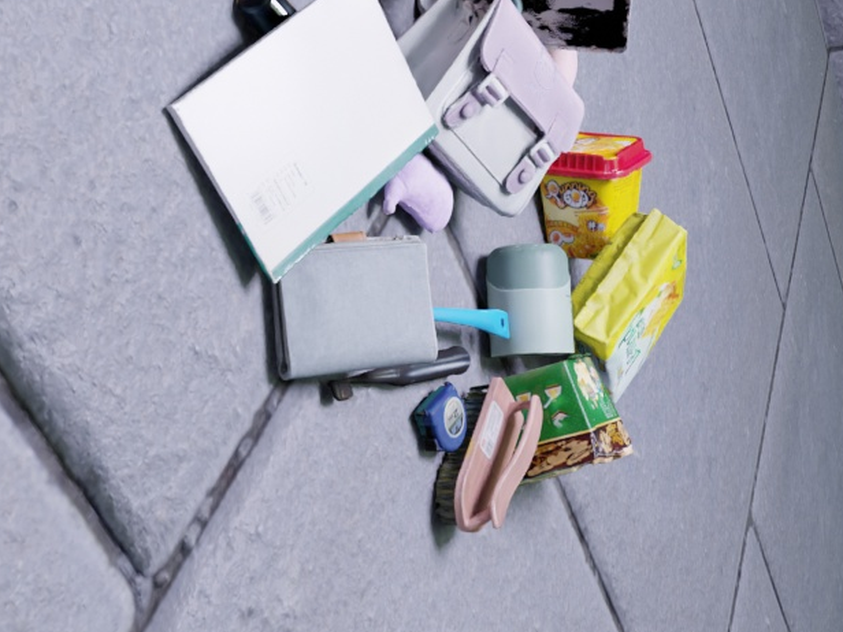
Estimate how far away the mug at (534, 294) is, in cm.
124.2
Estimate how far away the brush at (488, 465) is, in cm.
112.3
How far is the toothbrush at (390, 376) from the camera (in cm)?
105.1
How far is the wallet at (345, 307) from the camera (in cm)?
95.2
